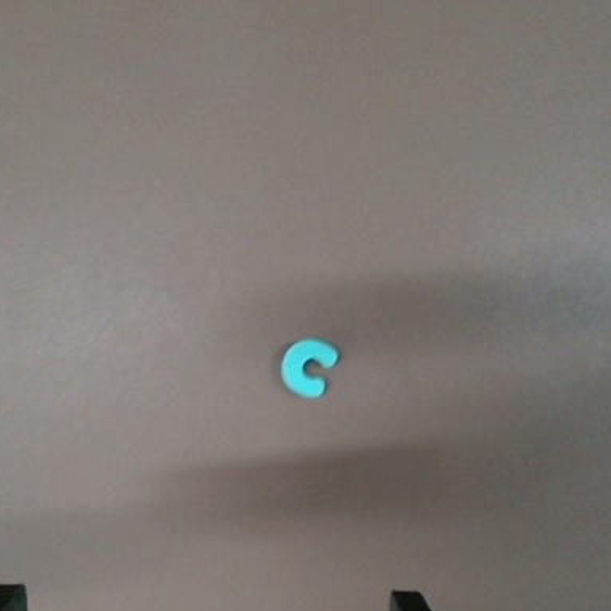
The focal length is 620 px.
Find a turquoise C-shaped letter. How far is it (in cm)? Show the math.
Position in the image: (307, 368)
Edge pixels: (296, 392), (318, 339)
Size in the image = √((318 - 296)² + (392 - 339)²) = 57 px
Real size ≈ 2.5 cm
Distance from the camera = focal length · real size / size in the image = 620 · 2.5 / 57 = 27.2 cm
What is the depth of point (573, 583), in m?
0.279
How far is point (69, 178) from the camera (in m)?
0.266
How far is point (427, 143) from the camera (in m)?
0.261
